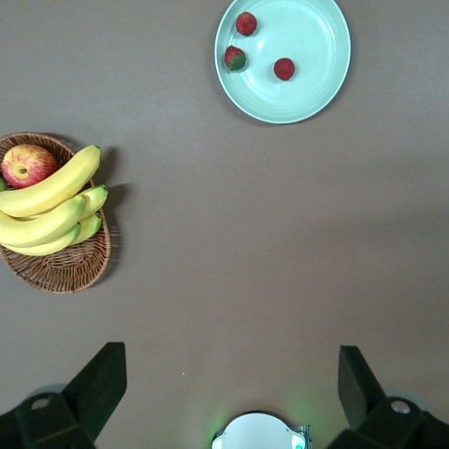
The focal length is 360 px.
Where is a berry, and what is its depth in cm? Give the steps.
Pixel: (235, 58)
Opposite edges: (231, 70), (238, 49)
Span in the image = √((238 − 231)² + (70 − 49)²) = 22 px
Physical span ≈ 3.0 cm
Depth = focal length × physical span ÷ span in the image = 360 × 3.0 ÷ 22 = 49.1 cm
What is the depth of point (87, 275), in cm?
63.7
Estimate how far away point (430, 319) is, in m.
0.653
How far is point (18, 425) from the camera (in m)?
0.097
